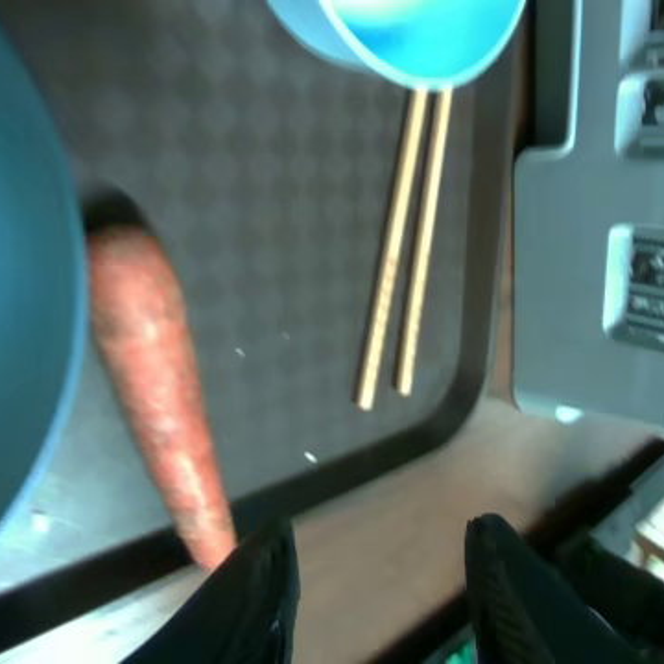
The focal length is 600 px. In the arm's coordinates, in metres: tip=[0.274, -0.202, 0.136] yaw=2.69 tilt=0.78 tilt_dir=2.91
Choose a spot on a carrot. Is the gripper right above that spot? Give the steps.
Carrot: pixel (139, 301)
Spot straight below the gripper: (94, 352)
Gap right in the picture ≈ 0.011 m
Gap up in the picture ≈ 0.016 m
Picture right, in the arm's axes = (cos(yaw), sin(yaw)) = (cos(2.69), sin(2.69)) = (-0.900, 0.436)
Picture up, in the arm's axes = (-sin(yaw), cos(yaw)) = (-0.436, -0.900)
Move = gap right × picture right + gap up × picture up = 0.011 × (-0.900, 0.436) + 0.016 × (-0.436, -0.900) = (-0.017, -0.010) m
Target = tip + move = (0.274, -0.202) + (-0.017, -0.010) = (0.257, -0.212) m
Distance to move = √((-0.017)² + (-0.010)²) = 0.01972 m
Lined up (within 0.02 m)? 0.01972 < 0.02, so yes
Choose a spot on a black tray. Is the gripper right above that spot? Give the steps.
Black tray: pixel (224, 130)
Spot straight below the gripper: (94, 352)
Gap right in the picture ≈ 0.056 m
Gap up in the picture ≈ 0.066 m
Picture right, in the arm's axes = (cos(yaw), sin(yaw)) = (cos(2.69), sin(2.69)) = (-0.900, 0.436)
Picture up, in the arm's axes = (-sin(yaw), cos(yaw)) = (-0.436, -0.900)
Move = gap right × picture right + gap up × picture up = 0.056 × (-0.900, 0.436) + 0.066 × (-0.436, -0.900) = (-0.079, -0.035) m
Target = tip + move = (0.274, -0.202) + (-0.079, -0.035) = (0.195, -0.237) m
Distance to move = √((-0.079)² + (-0.035)²) = 0.086 m
Lined up (within 0.02 m)? 0.086 ≥ 0.02, so no
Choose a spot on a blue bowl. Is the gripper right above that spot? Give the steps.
Blue bowl: pixel (425, 43)
Spot straight below the gripper: (94, 352)
Gap right in the picture ≈ 0.129 m
Gap up in the picture ≈ 0.099 m
Picture right, in the arm's axes = (cos(yaw), sin(yaw)) = (cos(2.69), sin(2.69)) = (-0.900, 0.436)
Picture up, in the arm's axes = (-sin(yaw), cos(yaw)) = (-0.436, -0.900)
Move = gap right × picture right + gap up × picture up = 0.129 × (-0.900, 0.436) + 0.099 × (-0.436, -0.900) = (-0.159, -0.033) m
Target = tip + move = (0.274, -0.202) + (-0.159, -0.033) = (0.115, -0.235) m
Distance to move = √((-0.159)² + (-0.033)²) = 0.162 m
Lined up (within 0.02 m)? 0.162 ≥ 0.02, so no
